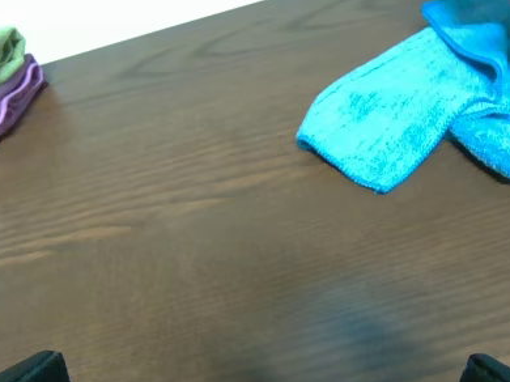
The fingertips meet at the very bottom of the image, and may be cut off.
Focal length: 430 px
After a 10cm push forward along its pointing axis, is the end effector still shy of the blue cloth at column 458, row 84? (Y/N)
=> Y
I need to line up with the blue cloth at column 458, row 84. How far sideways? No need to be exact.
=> Just about 15cm right.
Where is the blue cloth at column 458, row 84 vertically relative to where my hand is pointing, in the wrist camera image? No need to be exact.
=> Move 3cm up.
